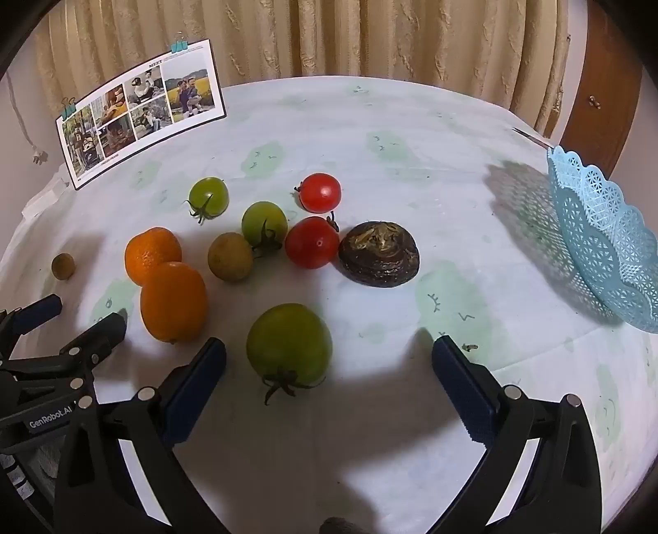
Operator: If a vertical line is drawn on the image halfway between the brown round fruit at (x=229, y=257) and the dark wrinkled fruit at (x=378, y=254), is the dark wrinkled fruit at (x=378, y=254) to its right or left?
Robot: Right.
Operator: From the camera's view, is it untrue that the dark wrinkled fruit at (x=378, y=254) is not to the right of the brown round fruit at (x=229, y=257)?
Robot: Yes.
